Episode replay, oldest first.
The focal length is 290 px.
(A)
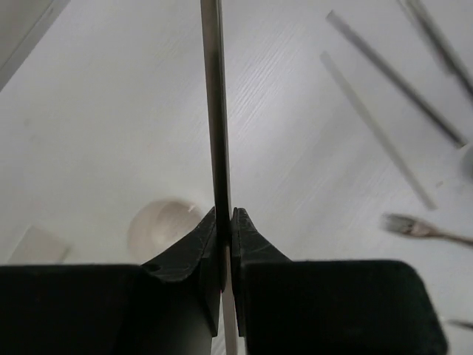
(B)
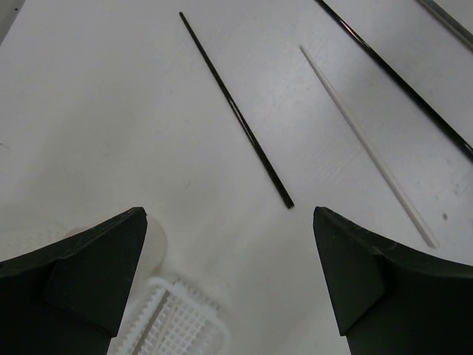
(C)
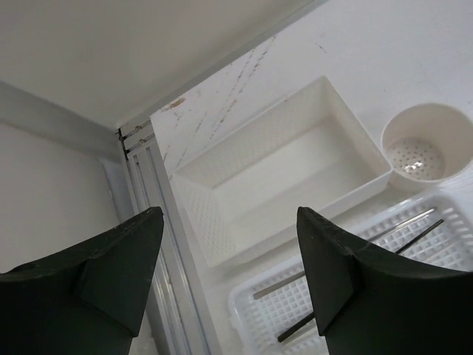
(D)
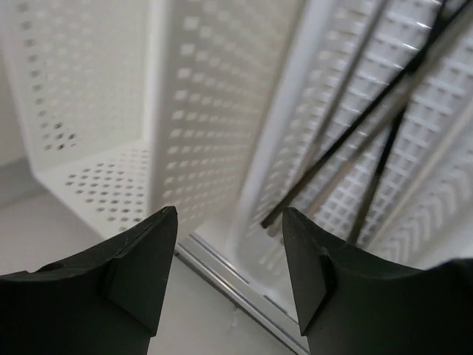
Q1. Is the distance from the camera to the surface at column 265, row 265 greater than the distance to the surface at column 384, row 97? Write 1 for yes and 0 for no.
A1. 1

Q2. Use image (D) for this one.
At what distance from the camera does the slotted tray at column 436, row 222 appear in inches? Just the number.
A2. 6.4

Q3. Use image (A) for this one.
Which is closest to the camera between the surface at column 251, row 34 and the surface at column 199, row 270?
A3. surface at column 199, row 270

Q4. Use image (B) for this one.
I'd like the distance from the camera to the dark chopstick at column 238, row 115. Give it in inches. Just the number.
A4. 11.3

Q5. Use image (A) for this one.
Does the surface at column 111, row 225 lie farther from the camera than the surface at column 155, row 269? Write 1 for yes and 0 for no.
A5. 1

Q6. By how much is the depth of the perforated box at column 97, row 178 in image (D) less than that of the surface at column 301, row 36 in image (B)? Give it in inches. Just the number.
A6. 1.8

